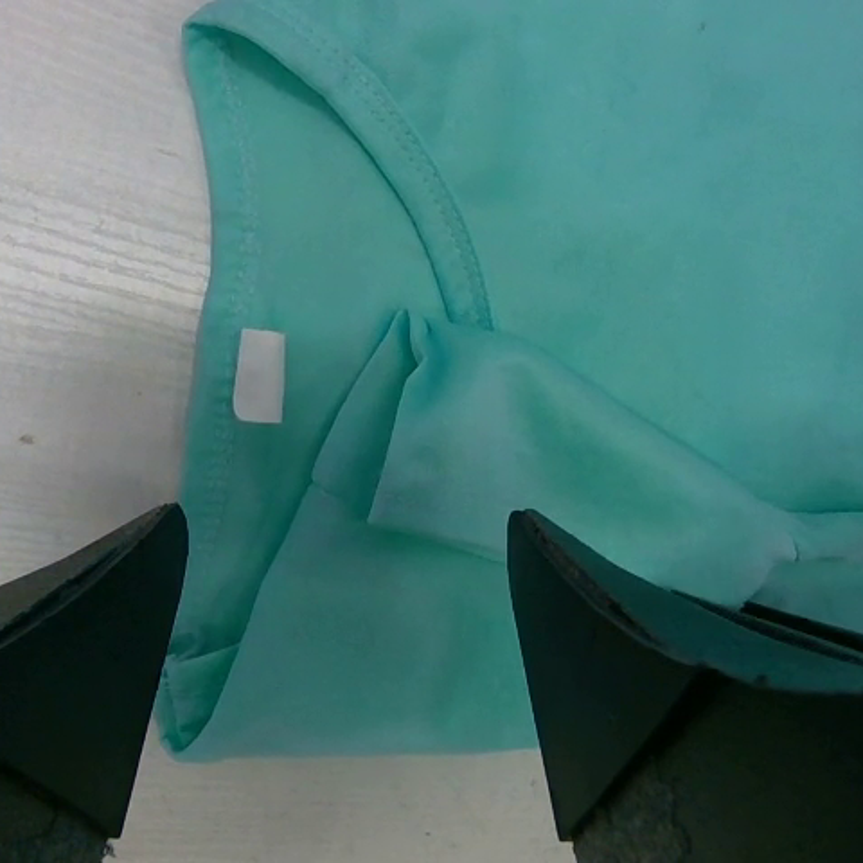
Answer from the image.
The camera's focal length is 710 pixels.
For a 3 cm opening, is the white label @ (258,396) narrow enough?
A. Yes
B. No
A
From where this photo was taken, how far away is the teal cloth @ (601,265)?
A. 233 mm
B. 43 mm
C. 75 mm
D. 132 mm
A
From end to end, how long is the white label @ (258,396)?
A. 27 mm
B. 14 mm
A
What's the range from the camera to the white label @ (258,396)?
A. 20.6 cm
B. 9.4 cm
A
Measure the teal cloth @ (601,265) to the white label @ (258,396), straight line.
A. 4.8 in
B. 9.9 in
A
